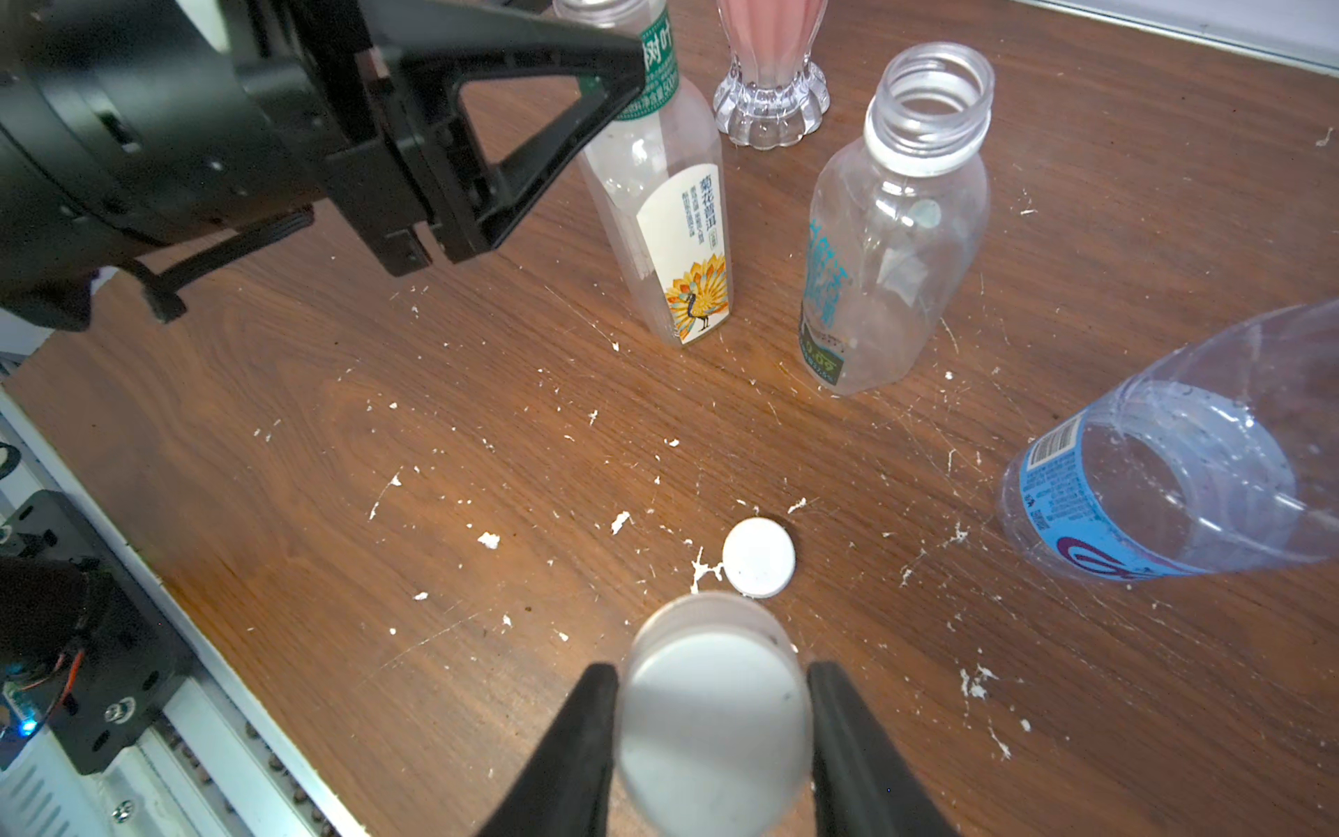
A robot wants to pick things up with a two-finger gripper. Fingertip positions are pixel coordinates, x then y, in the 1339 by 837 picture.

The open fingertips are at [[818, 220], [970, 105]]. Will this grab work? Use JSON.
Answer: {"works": true}

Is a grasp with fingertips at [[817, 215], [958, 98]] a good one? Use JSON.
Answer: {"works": true}

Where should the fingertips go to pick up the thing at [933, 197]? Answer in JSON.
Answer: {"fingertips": [[808, 167], [1021, 142]]}

